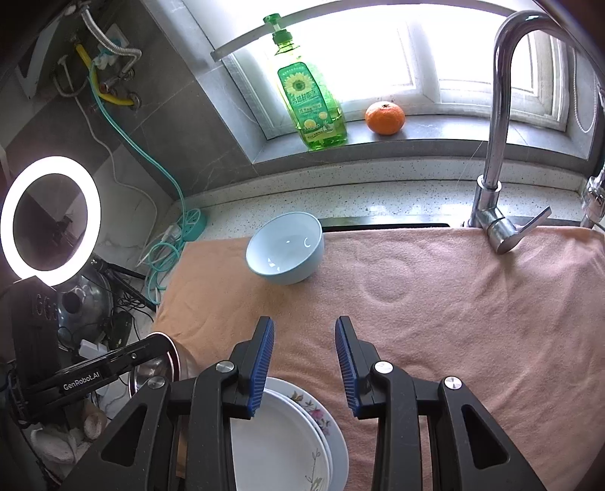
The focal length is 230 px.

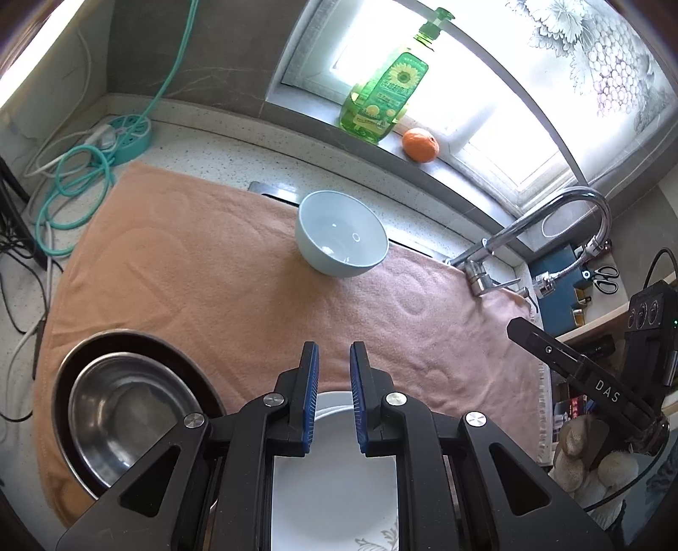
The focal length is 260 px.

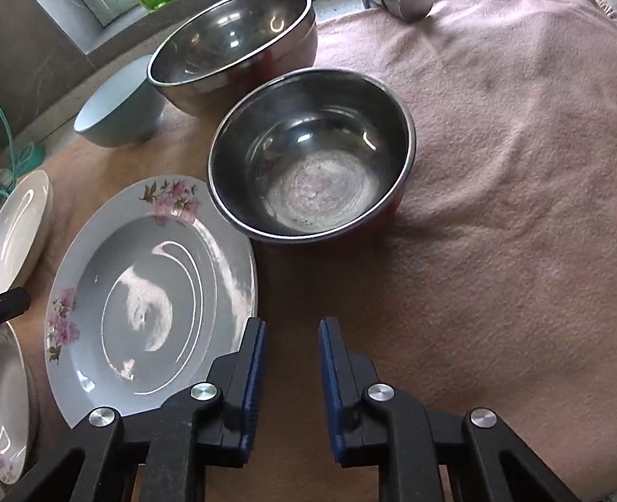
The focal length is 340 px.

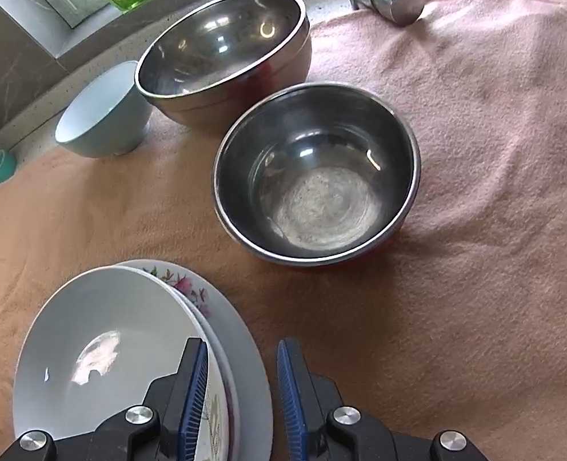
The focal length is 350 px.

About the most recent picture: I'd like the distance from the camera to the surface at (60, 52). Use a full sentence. Relative to the camera, the surface at (60, 52) sits at a depth of 442 mm.
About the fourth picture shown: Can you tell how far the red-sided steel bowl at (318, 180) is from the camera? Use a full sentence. The red-sided steel bowl at (318, 180) lies at roughly 219 mm from the camera.
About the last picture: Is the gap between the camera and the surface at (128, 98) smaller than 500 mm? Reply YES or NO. YES.
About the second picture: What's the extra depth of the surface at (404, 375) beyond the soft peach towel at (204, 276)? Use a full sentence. Depth-wise, the surface at (404, 375) exceeds the soft peach towel at (204, 276) by 50 mm.
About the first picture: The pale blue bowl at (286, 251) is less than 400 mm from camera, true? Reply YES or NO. YES.
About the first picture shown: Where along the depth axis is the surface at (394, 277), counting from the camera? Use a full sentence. Measured from the camera, the surface at (394, 277) is 281 mm away.
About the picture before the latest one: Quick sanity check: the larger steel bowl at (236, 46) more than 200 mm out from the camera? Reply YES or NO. YES.
